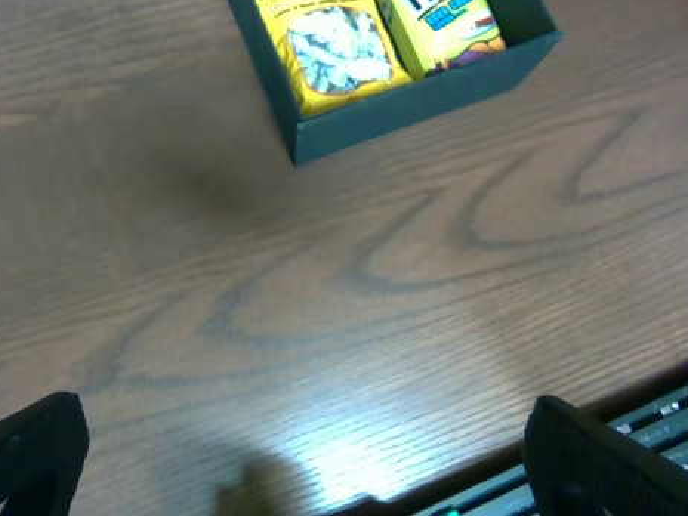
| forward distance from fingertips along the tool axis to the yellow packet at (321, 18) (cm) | 34.5 |
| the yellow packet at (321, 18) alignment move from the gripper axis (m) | 0.016 to the right, 0.071 up |
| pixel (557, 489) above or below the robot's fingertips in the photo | below |
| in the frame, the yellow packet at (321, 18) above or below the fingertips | above |
